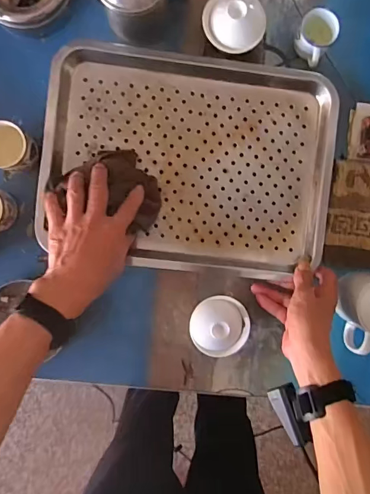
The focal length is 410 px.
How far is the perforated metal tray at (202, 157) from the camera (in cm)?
55.2
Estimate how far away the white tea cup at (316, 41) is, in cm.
56.8
